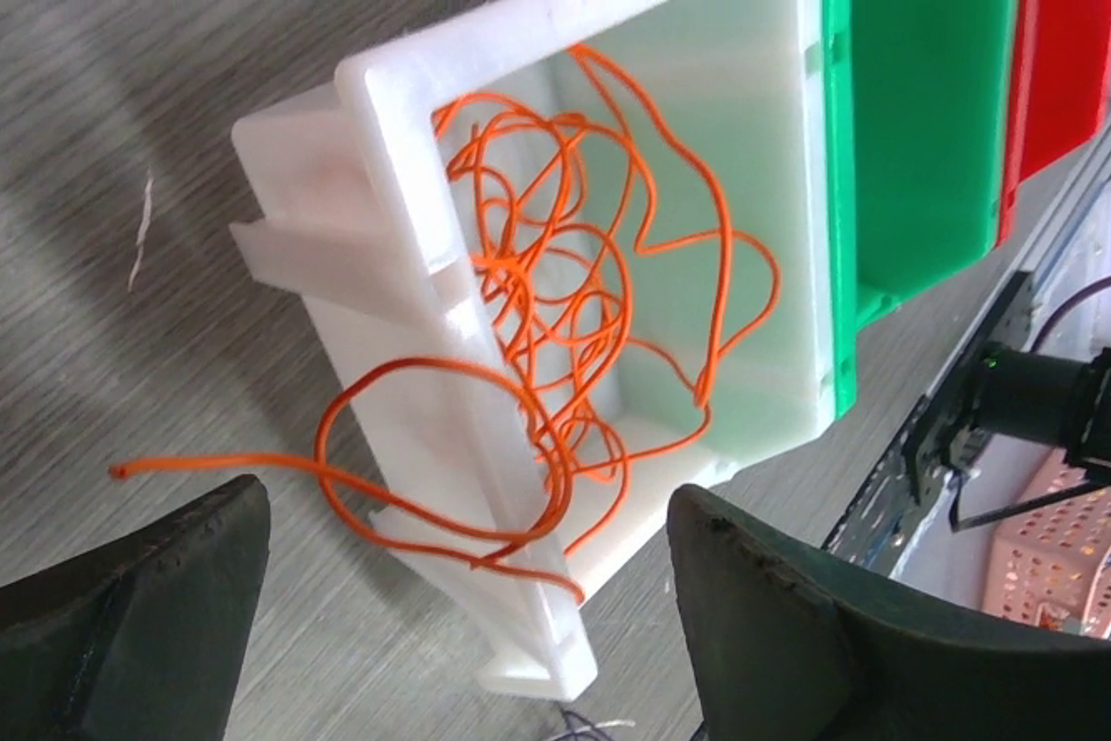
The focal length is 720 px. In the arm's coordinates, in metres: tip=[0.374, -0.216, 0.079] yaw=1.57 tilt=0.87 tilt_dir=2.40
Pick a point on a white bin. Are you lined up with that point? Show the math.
White bin: pixel (367, 102)
Spot straight below the gripper: (462, 491)
Offset right in the picture ≈ -0.031 m
Offset up in the picture ≈ 0.070 m
Picture right, in the arm's axes = (cos(yaw), sin(yaw)) = (cos(1.57), sin(1.57)) = (0.001, 1.000)
Picture up, in the arm's axes = (-sin(yaw), cos(yaw)) = (-1.000, 0.001)
Move = offset right * picture right + offset up * picture up = -0.031 * (0.001, 1.000) + 0.070 * (-1.000, 0.001) = (-0.070, -0.031) m
Goal = tip + move = (0.374, -0.216) + (-0.070, -0.031) = (0.304, -0.247) m
Length of the move = sqrt((-0.070)^2 + (-0.031)^2) = 0.077 m
Lined up (within 0.02 m)? 0.077 >= 0.02, so no
